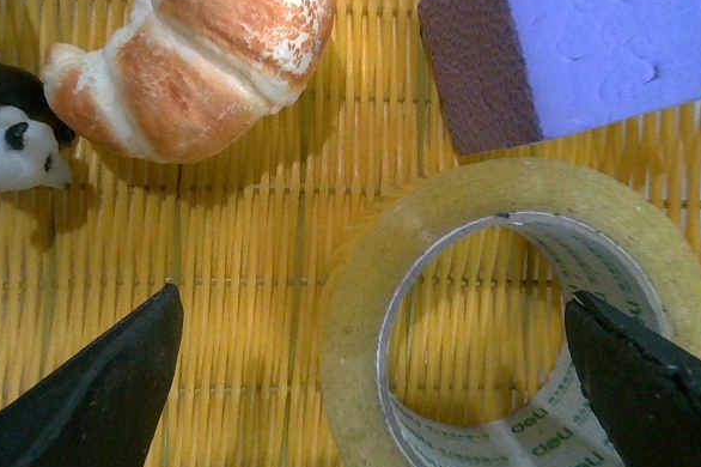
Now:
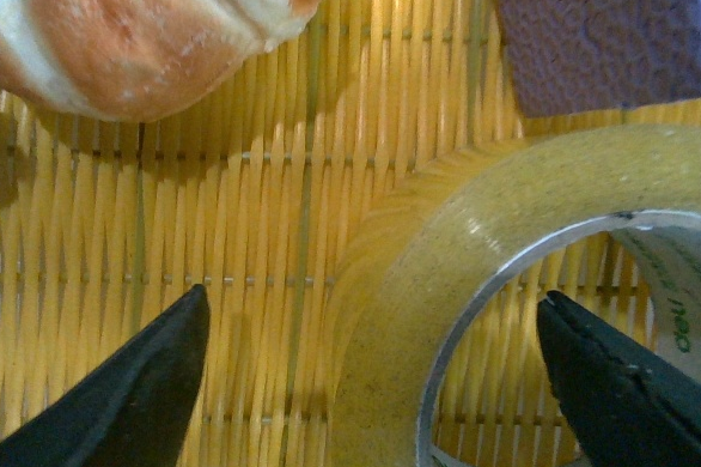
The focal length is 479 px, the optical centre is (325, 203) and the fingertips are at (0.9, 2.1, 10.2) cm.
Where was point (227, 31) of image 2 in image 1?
[248, 103]
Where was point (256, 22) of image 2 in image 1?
[267, 96]
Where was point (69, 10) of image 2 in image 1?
[149, 93]
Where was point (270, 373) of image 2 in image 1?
[276, 352]
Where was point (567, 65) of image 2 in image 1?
[477, 119]
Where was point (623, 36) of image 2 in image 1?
[501, 103]
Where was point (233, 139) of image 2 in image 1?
[247, 175]
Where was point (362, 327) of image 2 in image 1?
[339, 291]
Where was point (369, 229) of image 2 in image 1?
[347, 238]
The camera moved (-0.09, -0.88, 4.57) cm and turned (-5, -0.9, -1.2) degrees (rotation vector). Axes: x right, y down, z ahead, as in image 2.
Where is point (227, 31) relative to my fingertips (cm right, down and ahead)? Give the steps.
Same point in image 1: (248, 103)
Lens distortion: small
With the camera's turn undone = (248, 103) rotated by (5, 0.9, 1.2) degrees = (257, 57)
Shift in x = 257 - 227 = 30 px
Pixels from centre = 257 - 325 = -68 px
Depth = (focal length · move right - pixels from centre · move ahead) / shift = (479 · (-0.09) - (-68) · 4.57) / 30 = (-43.11 - (-310.76)) / 30 = 267.65 / 30 = 8.9 cm
Right of the camera = (x - centre x) · depth / focal length = (227 - 325) · 8.9 / 479 = -1.8 cm
Down from the camera = (y - centre y) · depth / focal length = (31 - 203) · 8.9 / 479 = -3.2 cm
From the fingertips = (right, down, depth) - fingertips = (-1.8, -3.2, 8.9) - (0.9, 2.1, 10.2) = (-2.7, -5.3, -1.3) cm
If I closed now, would that point be between the fingertips? no
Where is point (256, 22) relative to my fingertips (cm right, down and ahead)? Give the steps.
Same point in image 1: (267, 96)
Lens distortion: small
With the camera's turn undone = (267, 96) rotated by (5, 0.9, 1.2) degrees = (276, 50)
Shift in y = 50 - 22 = 28 px
Pixels from centre = 50 - 203 = -153 px
Depth = (focal length · move down - pixels from centre · move ahead) / shift = (479 · (-0.88) - (-153) · 4.57) / 28 = (-421.52 - (-699.21)) / 28 = 277.69 / 28 = 9.9 cm
Right of the camera = (x - centre x) · depth / focal length = (256 - 325) · 9.9 / 479 = -1.4 cm
Down from the camera = (y - centre y) · depth / focal length = (22 - 203) · 9.9 / 479 = -3.7 cm
From the fingertips = (right, down, depth) - fingertips = (-1.4, -3.7, 9.9) - (0.9, 2.1, 10.2) = (-2.3, -5.8, -0.3) cm
If I closed now, would that point be between the fingertips? no
